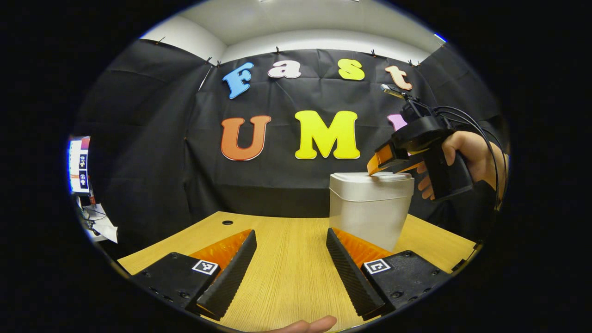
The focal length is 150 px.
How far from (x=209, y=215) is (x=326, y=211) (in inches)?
26.23

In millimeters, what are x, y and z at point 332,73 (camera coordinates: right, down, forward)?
(245, -702, 741)

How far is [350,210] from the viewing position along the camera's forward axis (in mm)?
279

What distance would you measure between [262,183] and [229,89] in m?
0.726

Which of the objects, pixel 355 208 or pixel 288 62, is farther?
pixel 288 62

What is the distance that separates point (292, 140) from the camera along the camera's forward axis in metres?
0.763

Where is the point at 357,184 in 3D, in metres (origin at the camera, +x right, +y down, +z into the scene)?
(0.124, 0.033, 0.273)

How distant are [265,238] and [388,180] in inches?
17.45

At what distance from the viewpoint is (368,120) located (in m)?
0.722

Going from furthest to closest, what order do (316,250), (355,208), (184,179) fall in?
(184,179)
(316,250)
(355,208)

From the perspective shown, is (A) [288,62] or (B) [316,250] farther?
(A) [288,62]

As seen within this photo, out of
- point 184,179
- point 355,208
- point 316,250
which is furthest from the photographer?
point 184,179

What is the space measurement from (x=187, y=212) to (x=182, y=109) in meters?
0.689

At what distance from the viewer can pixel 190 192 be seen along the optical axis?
69.0cm

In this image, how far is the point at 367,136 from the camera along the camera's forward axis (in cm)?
72.3

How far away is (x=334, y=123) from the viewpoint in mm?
741

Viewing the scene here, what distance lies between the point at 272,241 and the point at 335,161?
1.718 ft

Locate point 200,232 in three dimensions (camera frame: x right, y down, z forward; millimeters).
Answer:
(-361, 273, 428)

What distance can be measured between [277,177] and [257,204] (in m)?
0.191

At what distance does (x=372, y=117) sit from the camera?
720mm

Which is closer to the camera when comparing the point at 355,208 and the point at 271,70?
the point at 355,208

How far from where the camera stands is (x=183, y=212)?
63.8cm

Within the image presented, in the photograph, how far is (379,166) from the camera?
0.815 ft
